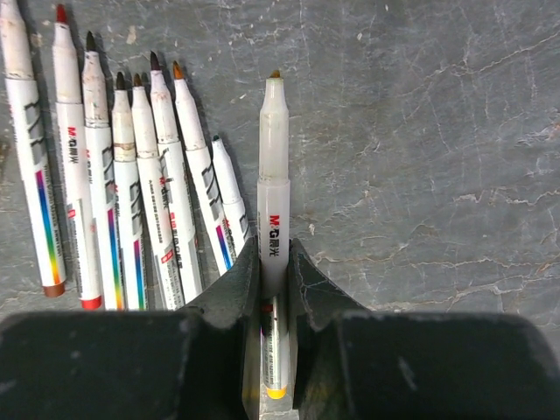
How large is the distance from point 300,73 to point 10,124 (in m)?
0.126

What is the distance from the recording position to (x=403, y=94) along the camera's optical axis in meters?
0.159

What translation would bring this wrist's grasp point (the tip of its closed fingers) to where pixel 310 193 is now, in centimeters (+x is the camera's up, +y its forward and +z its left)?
(2.5, 2.1, -1.7)

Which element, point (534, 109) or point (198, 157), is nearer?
point (198, 157)

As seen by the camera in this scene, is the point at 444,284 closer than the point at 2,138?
No

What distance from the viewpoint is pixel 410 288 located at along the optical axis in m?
0.199

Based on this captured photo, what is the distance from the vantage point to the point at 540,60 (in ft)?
0.528

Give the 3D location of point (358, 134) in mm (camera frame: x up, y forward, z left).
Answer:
(37, 163, -38)

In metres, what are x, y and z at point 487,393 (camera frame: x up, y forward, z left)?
(-0.016, 0.030, -0.019)

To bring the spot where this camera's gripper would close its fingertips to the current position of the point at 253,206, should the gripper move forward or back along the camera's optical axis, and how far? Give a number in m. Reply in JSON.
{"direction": "forward", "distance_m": 0.020}

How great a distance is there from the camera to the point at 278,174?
0.363 feet

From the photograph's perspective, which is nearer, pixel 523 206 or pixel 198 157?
pixel 198 157

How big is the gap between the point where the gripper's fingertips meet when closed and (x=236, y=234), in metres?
0.024

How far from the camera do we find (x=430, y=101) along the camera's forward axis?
162 millimetres

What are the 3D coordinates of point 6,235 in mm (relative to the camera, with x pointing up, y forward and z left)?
(-12, 160, 129)

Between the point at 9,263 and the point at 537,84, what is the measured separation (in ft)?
0.893

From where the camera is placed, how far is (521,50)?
0.519 feet

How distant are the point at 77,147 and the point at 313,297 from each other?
11.9 centimetres

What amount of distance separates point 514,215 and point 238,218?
154 millimetres

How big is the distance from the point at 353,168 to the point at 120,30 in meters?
0.118

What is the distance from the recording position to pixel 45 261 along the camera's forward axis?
156 mm

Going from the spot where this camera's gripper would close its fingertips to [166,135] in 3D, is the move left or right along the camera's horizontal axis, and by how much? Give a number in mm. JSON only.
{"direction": "left", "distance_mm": 46}

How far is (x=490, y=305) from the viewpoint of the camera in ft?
0.695

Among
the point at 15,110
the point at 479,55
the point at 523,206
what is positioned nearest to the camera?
the point at 15,110

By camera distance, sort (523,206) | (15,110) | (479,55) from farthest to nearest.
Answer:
(523,206), (479,55), (15,110)

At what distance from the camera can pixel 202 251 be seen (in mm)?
175

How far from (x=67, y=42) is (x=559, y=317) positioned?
1.025 ft
